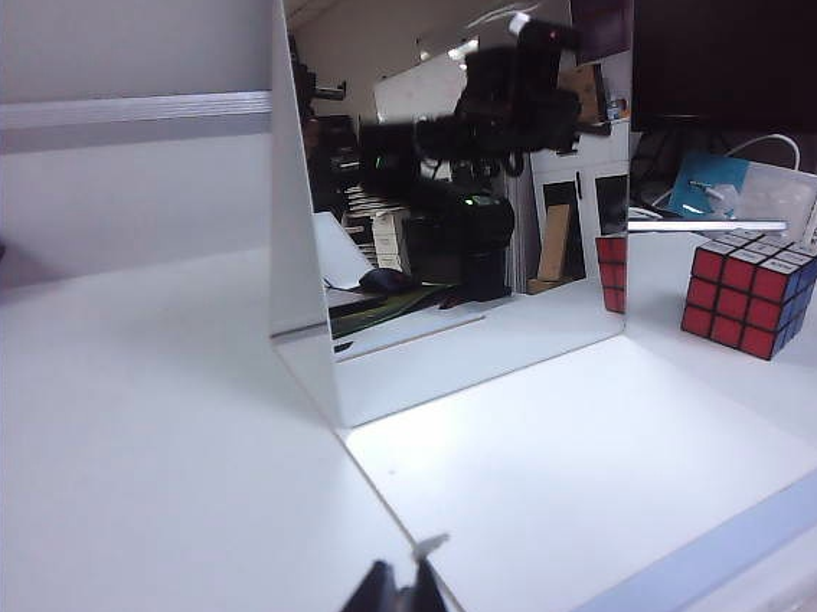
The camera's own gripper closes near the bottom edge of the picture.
the cube @ <752, 294> left/right from fingers = 17.2 centimeters right
the cube @ <752, 294> offset from the jaw tips along pointing direction = 27.9 centimeters
